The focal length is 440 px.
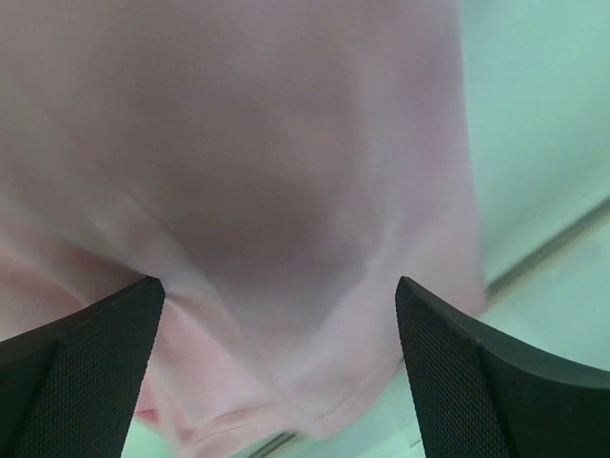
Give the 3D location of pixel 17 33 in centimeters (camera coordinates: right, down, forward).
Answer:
(-5.9, -4.0, 8.7)

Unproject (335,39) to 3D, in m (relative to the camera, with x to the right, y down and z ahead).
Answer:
(0.008, -0.047, 0.109)

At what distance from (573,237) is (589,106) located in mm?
76

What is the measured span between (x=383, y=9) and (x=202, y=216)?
76 millimetres

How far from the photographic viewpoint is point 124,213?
0.123m

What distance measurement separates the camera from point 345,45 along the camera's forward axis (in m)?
0.111

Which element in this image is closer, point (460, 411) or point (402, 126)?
point (460, 411)

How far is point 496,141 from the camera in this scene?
0.509ft

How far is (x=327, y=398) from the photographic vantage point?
0.770 feet

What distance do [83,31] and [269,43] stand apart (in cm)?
4.1

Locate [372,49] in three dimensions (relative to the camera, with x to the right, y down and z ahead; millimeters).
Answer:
(18, -47, 115)

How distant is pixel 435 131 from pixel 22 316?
0.470 ft

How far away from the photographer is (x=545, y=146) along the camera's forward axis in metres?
0.165

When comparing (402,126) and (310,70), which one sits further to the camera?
(402,126)

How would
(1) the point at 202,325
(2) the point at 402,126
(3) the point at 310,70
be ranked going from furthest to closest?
(1) the point at 202,325 → (2) the point at 402,126 → (3) the point at 310,70

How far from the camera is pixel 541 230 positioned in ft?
0.672

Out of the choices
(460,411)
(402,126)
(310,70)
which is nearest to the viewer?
(460,411)

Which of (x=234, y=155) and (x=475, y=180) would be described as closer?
(x=234, y=155)

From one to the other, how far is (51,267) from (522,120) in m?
0.160

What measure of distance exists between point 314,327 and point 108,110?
0.118 m

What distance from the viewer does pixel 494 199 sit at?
177mm

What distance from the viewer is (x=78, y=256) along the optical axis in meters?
0.125

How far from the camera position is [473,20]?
0.120m
